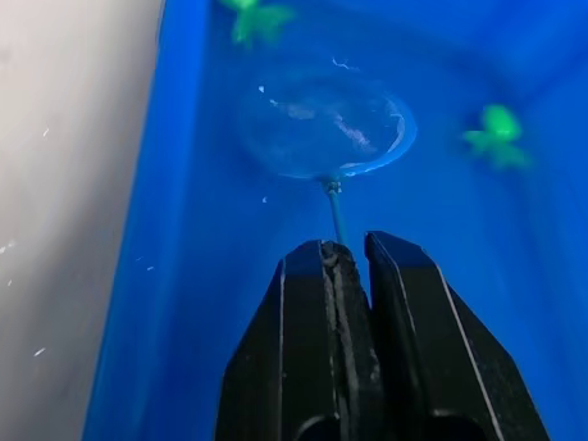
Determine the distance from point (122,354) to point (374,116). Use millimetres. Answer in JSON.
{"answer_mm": 132}
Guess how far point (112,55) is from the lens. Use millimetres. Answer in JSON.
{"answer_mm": 202}
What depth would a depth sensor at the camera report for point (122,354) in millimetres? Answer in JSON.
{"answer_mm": 96}
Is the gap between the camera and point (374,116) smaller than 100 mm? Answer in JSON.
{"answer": false}
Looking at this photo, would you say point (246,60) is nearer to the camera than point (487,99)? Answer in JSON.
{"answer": true}
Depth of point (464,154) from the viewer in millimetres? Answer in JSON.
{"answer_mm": 229}
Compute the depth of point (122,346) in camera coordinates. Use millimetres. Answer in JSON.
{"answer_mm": 96}
